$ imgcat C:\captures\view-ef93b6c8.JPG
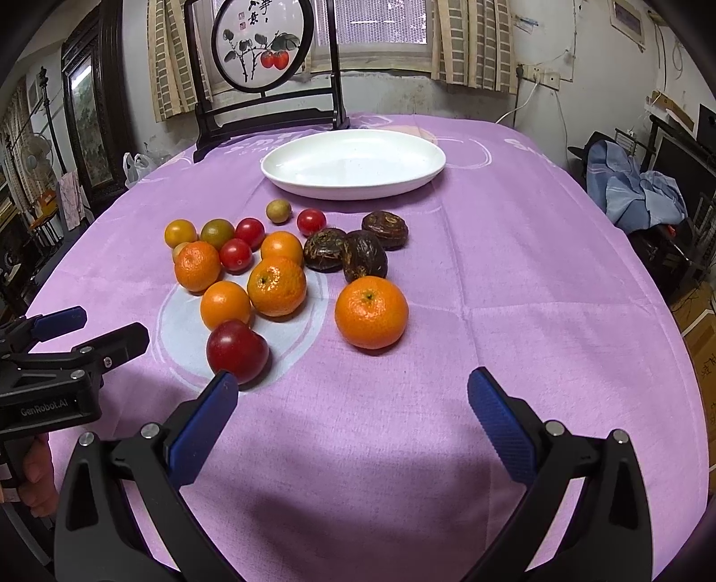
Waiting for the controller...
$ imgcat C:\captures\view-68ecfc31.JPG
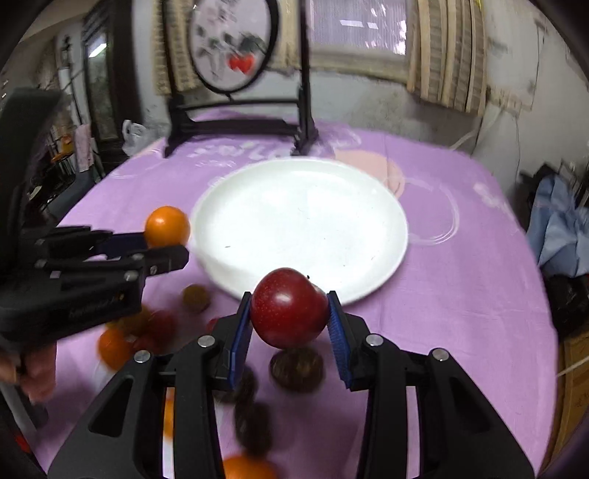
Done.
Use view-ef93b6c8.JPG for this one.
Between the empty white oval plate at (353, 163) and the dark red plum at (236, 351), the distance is 34 centimeters.
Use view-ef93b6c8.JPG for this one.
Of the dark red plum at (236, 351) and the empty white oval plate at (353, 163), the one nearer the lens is the dark red plum.
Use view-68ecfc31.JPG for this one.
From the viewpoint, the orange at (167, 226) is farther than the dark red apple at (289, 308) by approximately 5 centimeters.
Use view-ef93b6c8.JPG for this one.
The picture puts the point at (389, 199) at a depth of 30 centimeters.
